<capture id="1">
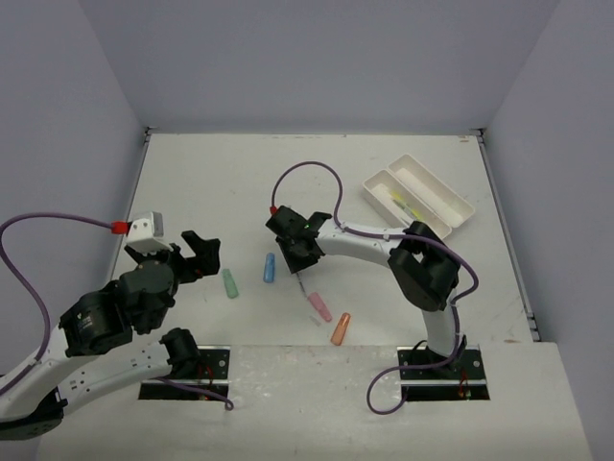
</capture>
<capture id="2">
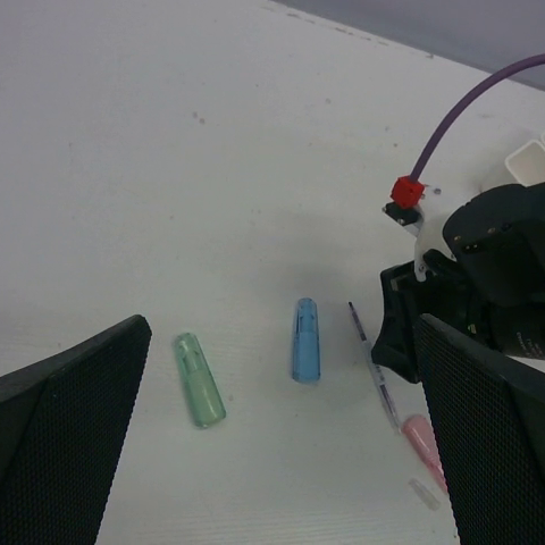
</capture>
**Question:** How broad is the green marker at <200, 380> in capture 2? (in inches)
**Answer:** 1.0 inches or so.

